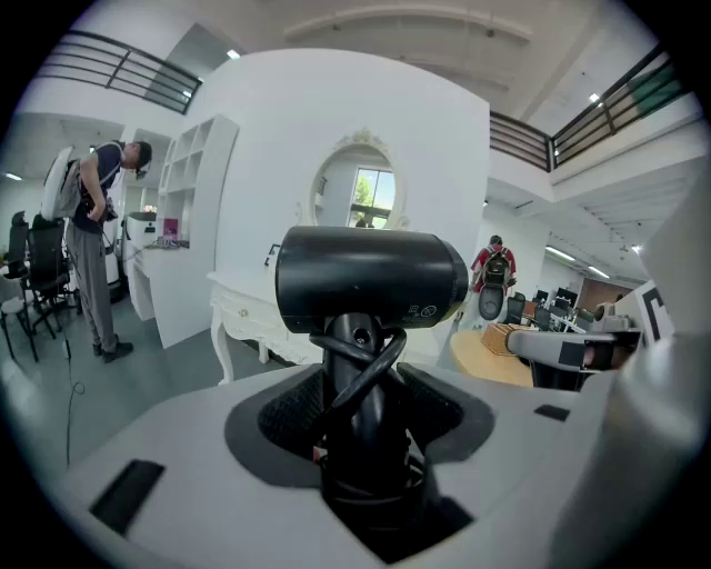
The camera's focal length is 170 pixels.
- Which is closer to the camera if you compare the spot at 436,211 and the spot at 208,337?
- Pretty sure it's the spot at 436,211.
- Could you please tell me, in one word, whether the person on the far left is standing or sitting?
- Standing
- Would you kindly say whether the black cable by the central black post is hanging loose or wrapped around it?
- The black cable is wrapped around the post.
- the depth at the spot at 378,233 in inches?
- Looks like 4.5 inches.
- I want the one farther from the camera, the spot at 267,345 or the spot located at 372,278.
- It's the spot at 267,345.
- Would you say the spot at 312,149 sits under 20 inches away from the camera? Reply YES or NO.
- NO
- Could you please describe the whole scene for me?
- This is a wide fisheye view of a bright indoor space with white walls and railings on an upper level. A black cylindrical device on a post is in the centre foreground, with an ornate oval mirror and a white table behind it. Two people wearing packs on their backs are visible, one on each side, along with office chairs and desks.
